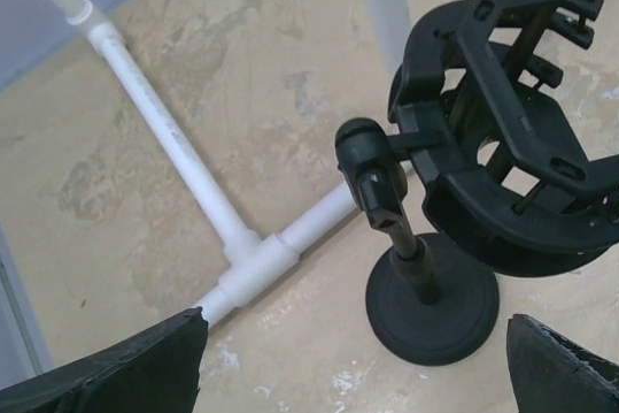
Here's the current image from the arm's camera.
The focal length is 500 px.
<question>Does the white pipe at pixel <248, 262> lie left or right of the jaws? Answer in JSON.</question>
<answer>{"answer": "left"}</answer>
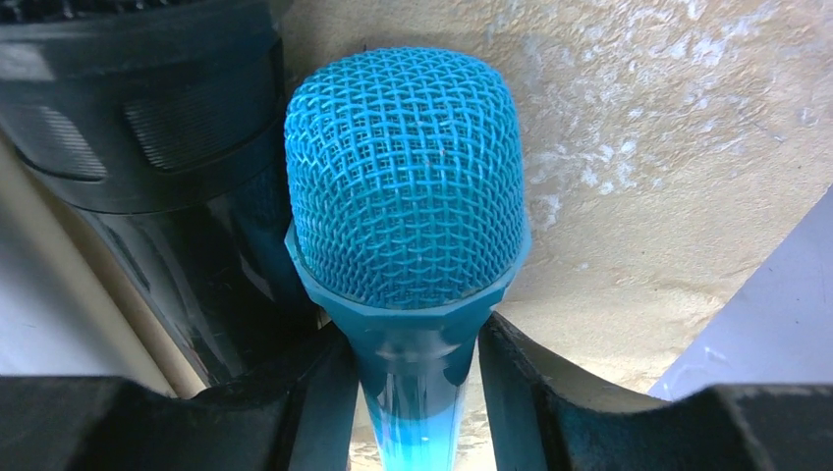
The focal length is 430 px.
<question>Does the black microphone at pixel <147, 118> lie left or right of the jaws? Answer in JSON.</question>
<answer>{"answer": "left"}</answer>
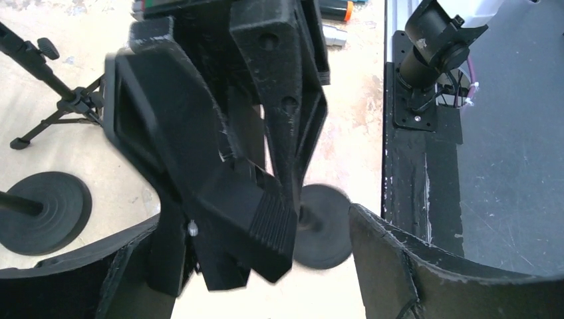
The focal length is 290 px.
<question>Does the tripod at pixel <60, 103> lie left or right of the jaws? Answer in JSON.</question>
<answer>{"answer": "left"}</answer>
